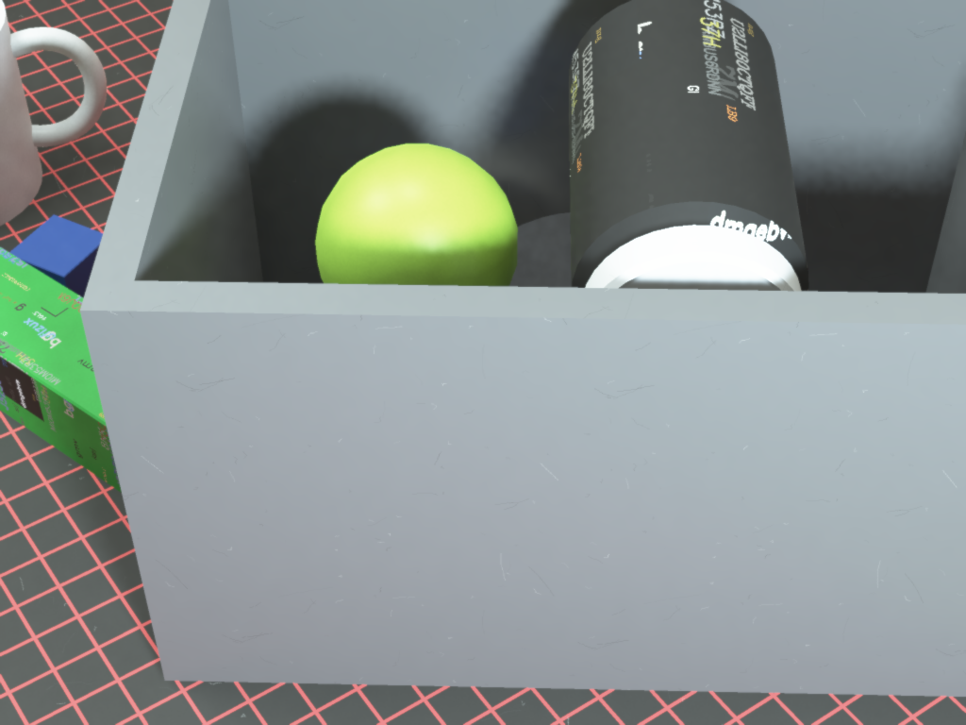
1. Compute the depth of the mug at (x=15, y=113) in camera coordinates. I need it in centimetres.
72.2 cm
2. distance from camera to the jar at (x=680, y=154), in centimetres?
48.1 cm
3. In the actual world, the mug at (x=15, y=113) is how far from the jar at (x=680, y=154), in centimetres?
36.1 cm
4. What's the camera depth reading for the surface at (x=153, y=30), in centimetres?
85.5 cm
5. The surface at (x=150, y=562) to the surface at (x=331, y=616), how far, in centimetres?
6.1 cm
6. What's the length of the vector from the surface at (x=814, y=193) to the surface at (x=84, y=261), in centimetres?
29.7 cm
